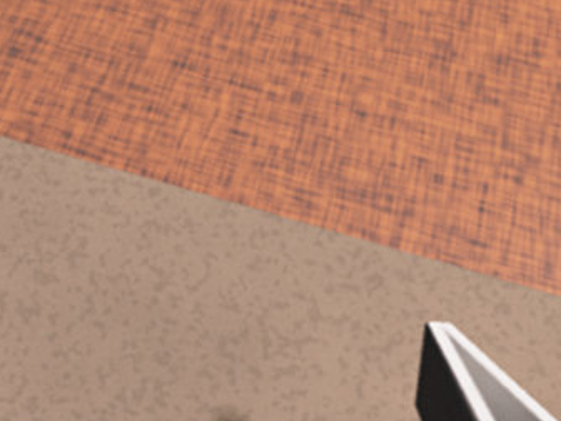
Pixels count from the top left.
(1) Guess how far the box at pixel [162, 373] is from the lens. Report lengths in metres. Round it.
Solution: Approximately 0.20 meters.
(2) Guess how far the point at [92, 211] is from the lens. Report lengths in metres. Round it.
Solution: Approximately 0.21 meters.
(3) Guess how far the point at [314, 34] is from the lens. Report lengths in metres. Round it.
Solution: Approximately 0.34 meters.
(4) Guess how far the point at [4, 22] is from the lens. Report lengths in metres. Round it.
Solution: Approximately 0.31 meters.
